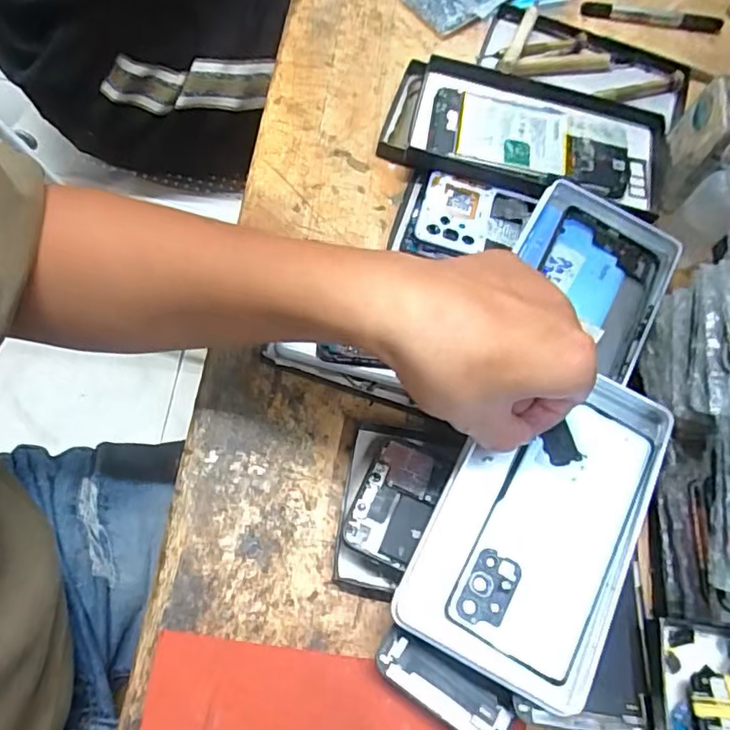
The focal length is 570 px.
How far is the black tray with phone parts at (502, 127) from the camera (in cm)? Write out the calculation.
Edges: (390, 105), (663, 169)
Real size ≈ 21.4 cm
Apparent size = √((663 - 390)² + (169 - 105)²) = 280 px
Distance = focal length · real size / apparent size = 570 · 21.4 / 280 = 43.6 cm
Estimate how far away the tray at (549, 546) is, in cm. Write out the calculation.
Edges: (615, 382), (480, 674)
Real size ≈ 17.9 cm
Apparent size = √((615 - 480)² + (674 - 382)²) = 322 px
Distance = focal length · real size / apparent size = 570 · 17.9 / 322 = 31.7 cm
